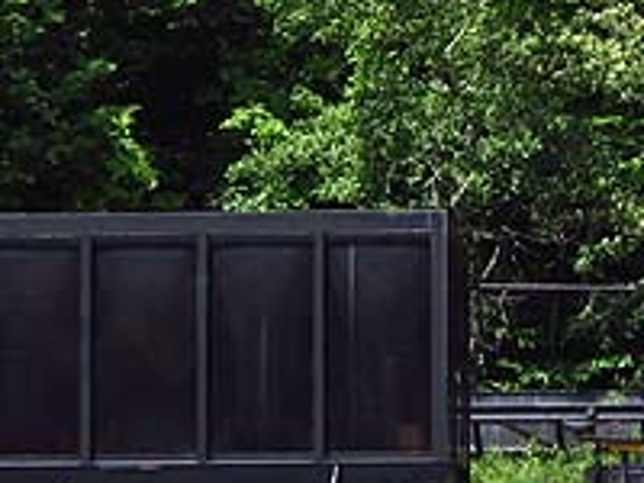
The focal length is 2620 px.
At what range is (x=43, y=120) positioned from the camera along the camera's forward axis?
108ft

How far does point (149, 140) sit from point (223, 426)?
17.3 meters

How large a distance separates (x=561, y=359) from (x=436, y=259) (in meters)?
10.8

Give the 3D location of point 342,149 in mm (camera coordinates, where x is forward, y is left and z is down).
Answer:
(28333, -226, -995)

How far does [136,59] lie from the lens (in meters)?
36.0

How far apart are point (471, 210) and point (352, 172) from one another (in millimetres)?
1365

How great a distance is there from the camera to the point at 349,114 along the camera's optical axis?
28.2m

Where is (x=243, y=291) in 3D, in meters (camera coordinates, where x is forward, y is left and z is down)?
(19.05, 0.57, 0.36)

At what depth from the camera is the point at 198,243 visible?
19049 millimetres

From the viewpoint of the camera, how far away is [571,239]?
29047 millimetres

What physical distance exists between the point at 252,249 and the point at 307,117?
41.4 ft

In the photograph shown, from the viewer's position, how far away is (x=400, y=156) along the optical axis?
91.6ft

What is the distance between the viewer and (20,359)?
19.2m

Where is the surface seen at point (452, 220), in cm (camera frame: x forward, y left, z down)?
(1921, -96, -15)

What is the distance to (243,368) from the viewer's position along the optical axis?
750 inches

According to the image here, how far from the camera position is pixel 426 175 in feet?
91.8
